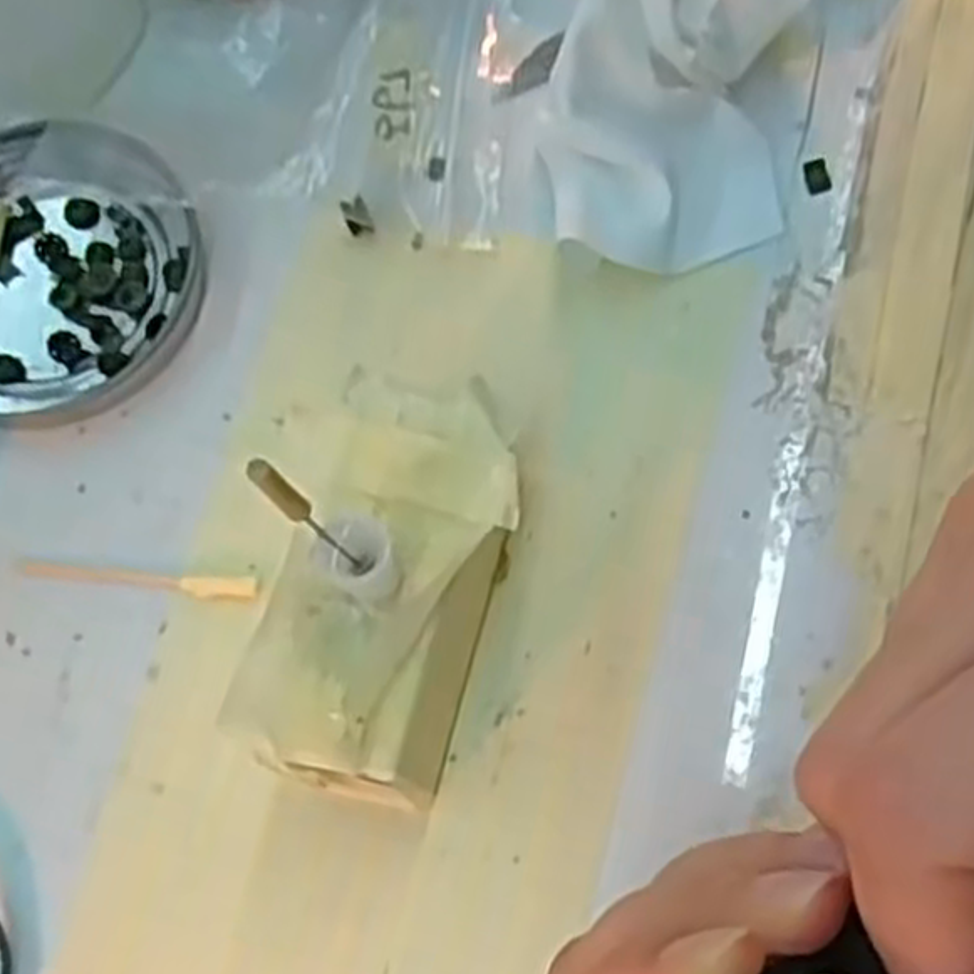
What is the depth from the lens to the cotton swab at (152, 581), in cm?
28.0
